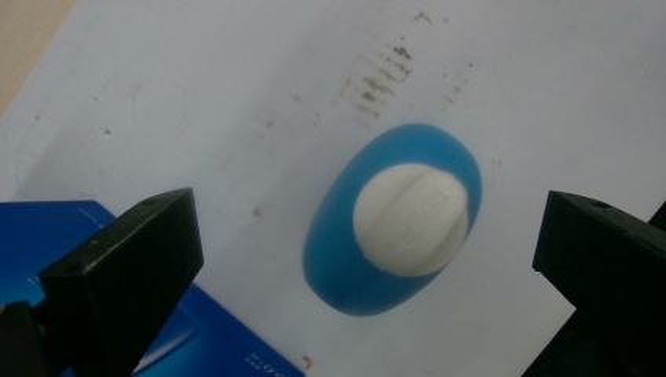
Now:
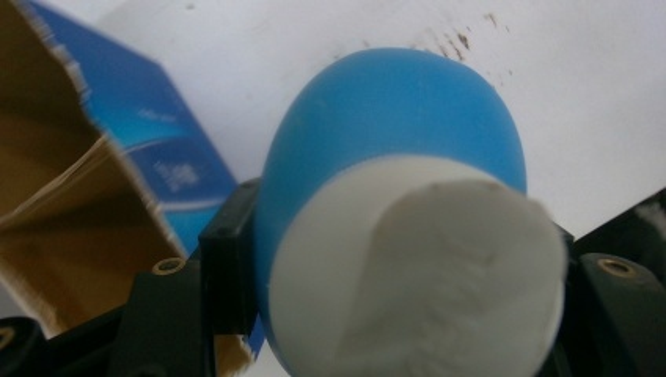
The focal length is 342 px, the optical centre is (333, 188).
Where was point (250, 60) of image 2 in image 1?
[183, 162]
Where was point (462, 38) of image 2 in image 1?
[399, 50]
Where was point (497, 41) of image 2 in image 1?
[440, 38]
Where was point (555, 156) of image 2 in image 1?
[567, 136]
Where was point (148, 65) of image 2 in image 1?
[73, 209]
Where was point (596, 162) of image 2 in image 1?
[623, 125]
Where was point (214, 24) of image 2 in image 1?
[135, 139]
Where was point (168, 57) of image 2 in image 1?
[101, 190]
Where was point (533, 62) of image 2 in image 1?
[491, 43]
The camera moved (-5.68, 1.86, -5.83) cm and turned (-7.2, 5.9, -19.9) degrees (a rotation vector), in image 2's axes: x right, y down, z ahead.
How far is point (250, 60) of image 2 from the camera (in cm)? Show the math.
In image 1: (183, 162)
Lens distortion: small
With the camera's turn undone = (183, 162) rotated by (7.2, -5.9, 19.9) degrees = (162, 56)
Disparity in x = 162 - 250 = -88 px
Pixels from centre = 162 - 333 = -171 px
Depth = (focal length * move right - pixels from centre * move ahead) / disparity = (342 * (-5.68) - (-171) * (-5.83)) / (-88) = (-1942.56 - 996.93) / (-88) = -2939.49 / (-88) = 33.4 cm
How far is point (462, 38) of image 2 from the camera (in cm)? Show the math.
In image 1: (399, 50)
Lens distortion: small
With the camera's turn undone = (399, 50) rotated by (7.2, -5.9, 19.9) degrees = (418, 28)
Disparity in x = 418 - 462 = -44 px
Pixels from centre = 418 - 333 = 85 px
Depth = (focal length * move right - pixels from centre * move ahead) / disparity = (342 * (-5.68) - 85 * (-5.83)) / (-44) = (-1942.56 - (-495.55)) / (-44) = -1447.01 / (-44) = 32.9 cm
